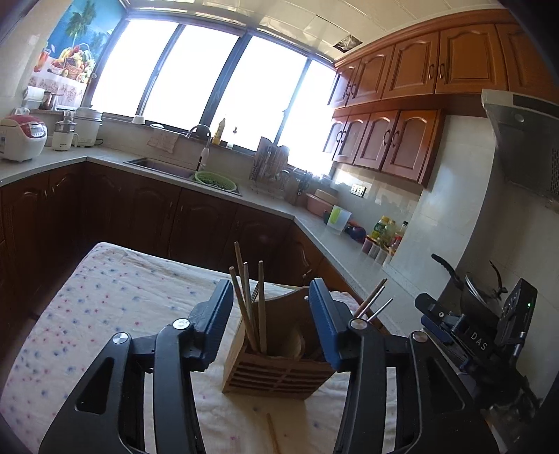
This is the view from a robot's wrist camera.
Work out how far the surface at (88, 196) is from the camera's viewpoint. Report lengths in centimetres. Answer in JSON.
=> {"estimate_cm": 102.5}
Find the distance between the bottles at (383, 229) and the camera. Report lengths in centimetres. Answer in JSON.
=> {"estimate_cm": 122.9}
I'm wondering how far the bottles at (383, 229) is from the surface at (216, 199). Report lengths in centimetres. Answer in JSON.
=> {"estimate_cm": 104.6}
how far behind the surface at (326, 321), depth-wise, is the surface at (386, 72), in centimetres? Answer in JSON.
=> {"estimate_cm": 85.4}
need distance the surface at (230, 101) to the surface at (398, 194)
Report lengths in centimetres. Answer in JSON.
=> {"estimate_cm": 157.7}
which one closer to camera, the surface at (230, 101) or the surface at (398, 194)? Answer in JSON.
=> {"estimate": "surface at (398, 194)"}
